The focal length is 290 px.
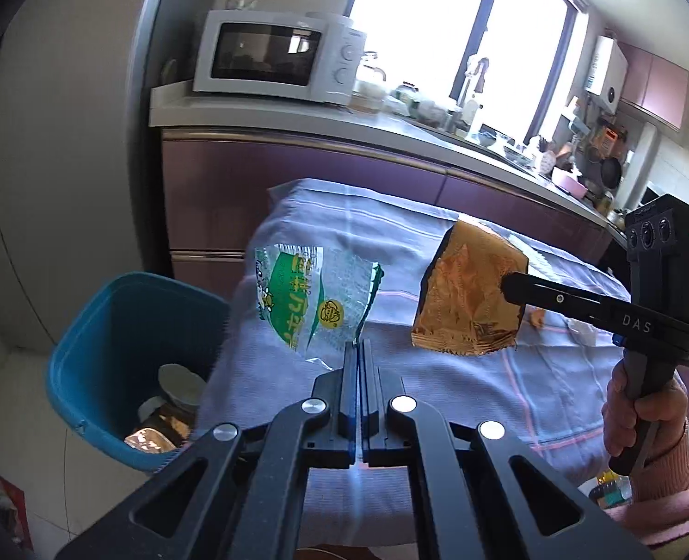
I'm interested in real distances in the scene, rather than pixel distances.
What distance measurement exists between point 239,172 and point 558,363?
669mm

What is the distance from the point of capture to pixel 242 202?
623 mm

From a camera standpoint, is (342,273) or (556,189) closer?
(342,273)

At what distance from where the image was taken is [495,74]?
111.1 cm

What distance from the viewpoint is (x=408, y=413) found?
73 mm

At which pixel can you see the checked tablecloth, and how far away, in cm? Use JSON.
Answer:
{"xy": [467, 393], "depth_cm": 20.2}

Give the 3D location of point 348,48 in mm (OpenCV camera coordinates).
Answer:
(4, -629, 588)

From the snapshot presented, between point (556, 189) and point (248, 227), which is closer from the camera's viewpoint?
point (248, 227)

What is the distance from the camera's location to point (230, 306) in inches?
10.03

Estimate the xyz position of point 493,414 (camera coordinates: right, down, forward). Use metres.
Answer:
(0.120, 0.111, 0.190)

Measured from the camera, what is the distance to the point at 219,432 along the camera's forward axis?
64 mm

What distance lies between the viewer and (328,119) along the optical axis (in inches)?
21.38

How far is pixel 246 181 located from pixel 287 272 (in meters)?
0.54

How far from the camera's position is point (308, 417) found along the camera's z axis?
0.07 metres

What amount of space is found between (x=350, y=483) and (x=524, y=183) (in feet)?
3.27

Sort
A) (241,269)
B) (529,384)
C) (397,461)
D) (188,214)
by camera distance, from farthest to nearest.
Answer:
(241,269), (188,214), (529,384), (397,461)

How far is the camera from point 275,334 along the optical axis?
7.91 inches

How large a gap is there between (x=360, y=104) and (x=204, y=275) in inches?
28.37
